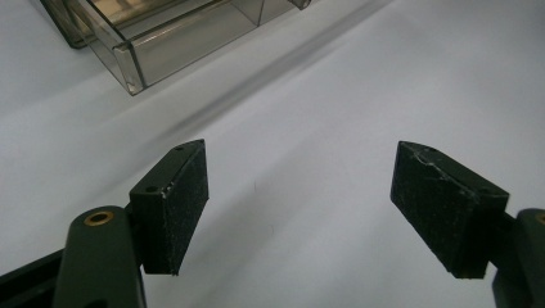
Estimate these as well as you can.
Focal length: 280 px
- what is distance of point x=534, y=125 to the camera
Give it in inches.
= 7.8
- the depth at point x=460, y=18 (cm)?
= 24.4
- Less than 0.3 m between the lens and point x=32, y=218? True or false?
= True.
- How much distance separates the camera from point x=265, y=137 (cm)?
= 16.2
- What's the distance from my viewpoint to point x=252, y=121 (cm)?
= 16.6
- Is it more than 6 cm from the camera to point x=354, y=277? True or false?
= True.
